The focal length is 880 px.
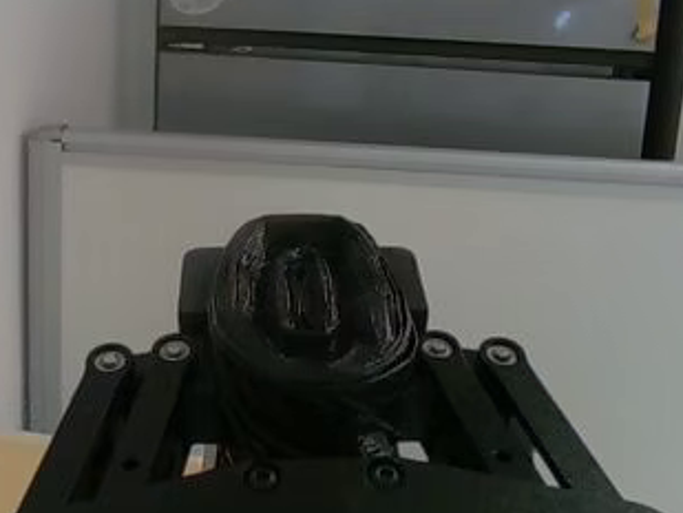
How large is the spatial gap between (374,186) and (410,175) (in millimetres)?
34

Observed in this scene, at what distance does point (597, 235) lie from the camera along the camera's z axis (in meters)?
0.820

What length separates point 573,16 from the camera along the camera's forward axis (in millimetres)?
1010

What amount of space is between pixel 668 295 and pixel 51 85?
0.623 metres

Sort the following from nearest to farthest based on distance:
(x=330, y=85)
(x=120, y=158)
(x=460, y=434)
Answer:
(x=460, y=434), (x=120, y=158), (x=330, y=85)

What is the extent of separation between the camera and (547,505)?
11.4 cm

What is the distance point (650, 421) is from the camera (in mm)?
864

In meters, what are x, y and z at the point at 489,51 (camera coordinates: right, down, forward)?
(0.172, -0.239, 1.017)

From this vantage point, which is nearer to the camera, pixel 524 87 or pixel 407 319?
pixel 407 319

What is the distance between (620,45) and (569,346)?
38.9cm

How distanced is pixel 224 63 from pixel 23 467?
60.4cm

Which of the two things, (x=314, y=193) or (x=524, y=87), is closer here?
(x=314, y=193)

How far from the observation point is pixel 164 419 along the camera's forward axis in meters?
0.140

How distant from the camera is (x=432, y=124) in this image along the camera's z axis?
40.80 inches

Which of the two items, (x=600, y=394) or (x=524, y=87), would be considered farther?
(x=524, y=87)

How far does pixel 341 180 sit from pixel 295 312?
66.2cm

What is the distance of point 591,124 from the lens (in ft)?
3.413

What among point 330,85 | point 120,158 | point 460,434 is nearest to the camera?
point 460,434

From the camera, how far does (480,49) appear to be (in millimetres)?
1014

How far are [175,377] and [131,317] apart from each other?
0.720 metres

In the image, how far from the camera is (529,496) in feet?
0.377

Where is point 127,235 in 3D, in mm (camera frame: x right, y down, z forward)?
(-205, -20, 823)

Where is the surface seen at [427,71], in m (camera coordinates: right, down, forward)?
(0.100, -0.217, 1.020)
